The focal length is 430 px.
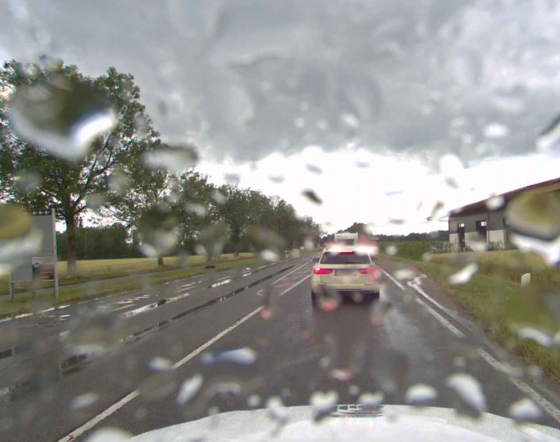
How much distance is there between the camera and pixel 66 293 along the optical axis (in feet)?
65.8

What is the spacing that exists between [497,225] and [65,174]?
60678 mm

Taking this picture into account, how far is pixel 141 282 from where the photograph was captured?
24683mm

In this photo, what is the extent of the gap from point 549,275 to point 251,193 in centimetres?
5768

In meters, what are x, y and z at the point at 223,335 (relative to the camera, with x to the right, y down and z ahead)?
(-0.92, 1.94, 7.51)

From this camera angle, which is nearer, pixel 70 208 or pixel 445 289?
pixel 445 289

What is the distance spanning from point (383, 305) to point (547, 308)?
365 cm

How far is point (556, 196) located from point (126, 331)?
1995 inches

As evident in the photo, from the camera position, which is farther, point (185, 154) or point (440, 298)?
point (185, 154)

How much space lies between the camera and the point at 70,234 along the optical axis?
30.3 m

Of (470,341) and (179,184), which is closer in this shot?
(470,341)

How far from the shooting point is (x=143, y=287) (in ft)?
72.4

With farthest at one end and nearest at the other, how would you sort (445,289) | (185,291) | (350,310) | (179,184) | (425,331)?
1. (179,184)
2. (185,291)
3. (445,289)
4. (350,310)
5. (425,331)

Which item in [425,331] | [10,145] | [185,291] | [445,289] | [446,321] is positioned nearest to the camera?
[425,331]

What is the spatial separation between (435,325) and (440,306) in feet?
7.69

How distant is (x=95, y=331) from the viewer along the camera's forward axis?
9.01 m

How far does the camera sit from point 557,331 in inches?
218

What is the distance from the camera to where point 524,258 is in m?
17.6

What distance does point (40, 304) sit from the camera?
15.9 meters

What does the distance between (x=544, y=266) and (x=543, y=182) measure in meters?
32.6

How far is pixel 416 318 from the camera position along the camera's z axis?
8.26 metres

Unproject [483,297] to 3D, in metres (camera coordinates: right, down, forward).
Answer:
(4.78, 1.77, 9.43)

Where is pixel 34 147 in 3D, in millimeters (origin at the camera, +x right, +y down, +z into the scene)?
(-13969, -4122, 27770)
